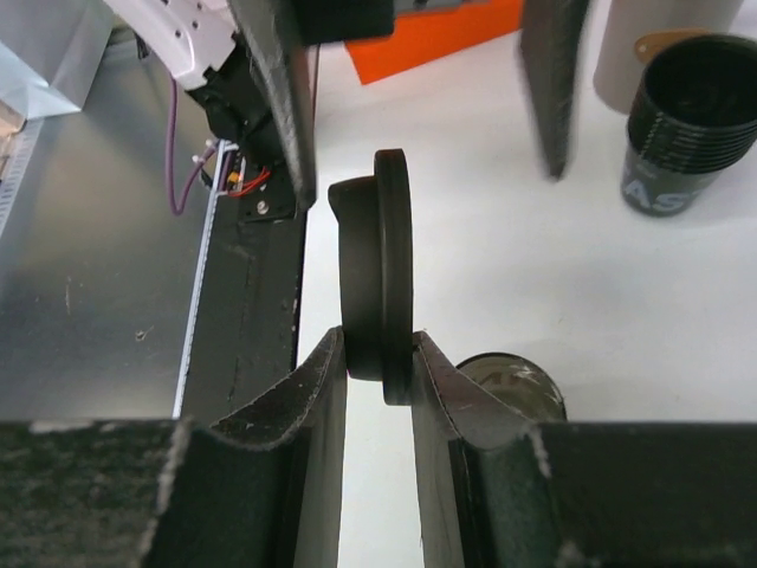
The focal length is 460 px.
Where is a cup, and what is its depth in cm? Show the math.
Location: (698, 85)
Edges: (683, 209), (701, 36)
Apparent size = √((701 - 683)² + (209 - 36)²) = 174 px
Physical size ≈ 13.7 cm
Depth = focal length × physical size / apparent size = 460 × 13.7 / 174 = 36.2 cm
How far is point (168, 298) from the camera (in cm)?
53.3
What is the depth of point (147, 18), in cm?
39.4
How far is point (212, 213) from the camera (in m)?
0.568
